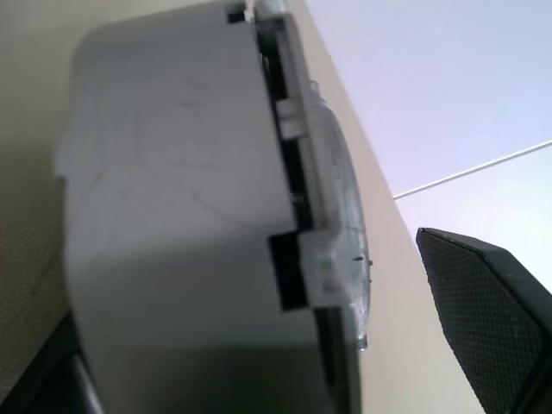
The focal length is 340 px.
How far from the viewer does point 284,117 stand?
0.202 ft

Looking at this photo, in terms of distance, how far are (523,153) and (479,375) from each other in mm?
449

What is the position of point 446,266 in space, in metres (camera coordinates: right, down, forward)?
(0.043, 0.014, 0.084)

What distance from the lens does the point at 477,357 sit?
0.071 m

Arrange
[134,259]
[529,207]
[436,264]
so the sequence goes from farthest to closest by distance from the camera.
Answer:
[529,207], [436,264], [134,259]

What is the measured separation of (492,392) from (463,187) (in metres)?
0.448

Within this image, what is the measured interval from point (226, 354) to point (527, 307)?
5.3 centimetres

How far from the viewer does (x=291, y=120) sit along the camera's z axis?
6.1 centimetres

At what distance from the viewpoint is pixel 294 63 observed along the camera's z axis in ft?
0.203

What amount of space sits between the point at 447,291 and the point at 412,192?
0.427 meters

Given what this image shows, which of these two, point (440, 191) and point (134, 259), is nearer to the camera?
point (134, 259)

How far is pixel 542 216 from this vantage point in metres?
0.440

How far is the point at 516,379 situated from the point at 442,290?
0.090 feet

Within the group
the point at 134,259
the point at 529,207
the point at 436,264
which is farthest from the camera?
the point at 529,207

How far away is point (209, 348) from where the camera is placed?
0.060m

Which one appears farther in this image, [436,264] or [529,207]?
[529,207]

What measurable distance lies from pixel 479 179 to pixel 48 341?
49.8cm

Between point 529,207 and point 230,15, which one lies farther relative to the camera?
point 529,207

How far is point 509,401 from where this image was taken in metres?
0.063

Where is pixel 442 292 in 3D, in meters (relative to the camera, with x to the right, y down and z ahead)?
(0.043, 0.021, 0.087)

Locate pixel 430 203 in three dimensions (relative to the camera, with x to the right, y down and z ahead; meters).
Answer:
(0.222, -0.008, 0.478)

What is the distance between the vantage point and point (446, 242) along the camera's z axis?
0.084 m

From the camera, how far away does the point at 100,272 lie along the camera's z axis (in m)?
0.059
